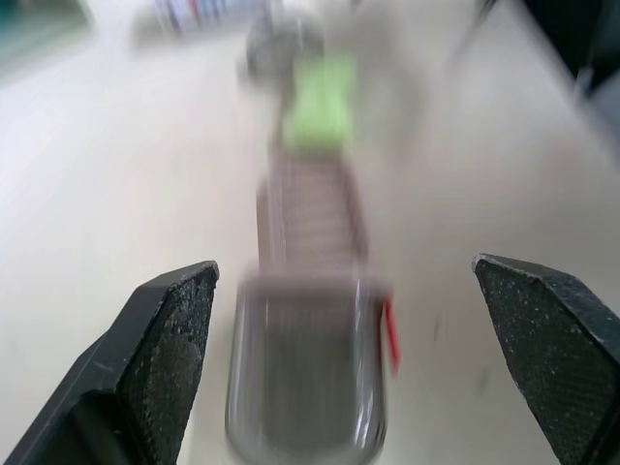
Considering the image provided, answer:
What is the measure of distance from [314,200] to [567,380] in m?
0.188

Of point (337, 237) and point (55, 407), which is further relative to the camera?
point (337, 237)

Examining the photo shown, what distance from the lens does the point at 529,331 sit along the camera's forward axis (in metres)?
0.079

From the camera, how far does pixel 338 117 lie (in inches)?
11.01

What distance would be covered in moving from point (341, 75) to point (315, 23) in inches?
3.38

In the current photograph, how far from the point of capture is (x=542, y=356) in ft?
0.243

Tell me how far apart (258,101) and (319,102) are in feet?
0.165

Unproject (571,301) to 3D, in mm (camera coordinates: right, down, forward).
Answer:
(47, 12, 69)

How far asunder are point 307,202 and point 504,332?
0.167 metres

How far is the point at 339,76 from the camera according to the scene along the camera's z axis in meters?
0.307

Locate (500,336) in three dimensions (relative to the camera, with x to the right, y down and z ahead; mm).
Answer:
(45, 25, 90)

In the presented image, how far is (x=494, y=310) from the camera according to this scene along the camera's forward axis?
0.309 feet

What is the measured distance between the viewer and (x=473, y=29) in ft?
1.088

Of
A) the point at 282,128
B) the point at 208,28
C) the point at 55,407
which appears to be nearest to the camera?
the point at 55,407

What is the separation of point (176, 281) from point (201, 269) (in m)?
0.016

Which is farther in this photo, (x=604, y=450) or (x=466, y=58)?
(x=466, y=58)

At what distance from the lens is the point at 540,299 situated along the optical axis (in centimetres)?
7.5

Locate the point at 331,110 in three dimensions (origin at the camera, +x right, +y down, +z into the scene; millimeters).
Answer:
(15, -92, 284)

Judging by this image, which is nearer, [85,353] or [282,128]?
[85,353]

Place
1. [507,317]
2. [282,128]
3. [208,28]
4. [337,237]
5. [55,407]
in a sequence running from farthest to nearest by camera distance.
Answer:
[208,28]
[282,128]
[337,237]
[507,317]
[55,407]

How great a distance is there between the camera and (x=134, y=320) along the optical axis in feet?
0.216

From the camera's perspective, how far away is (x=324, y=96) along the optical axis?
29.4 centimetres
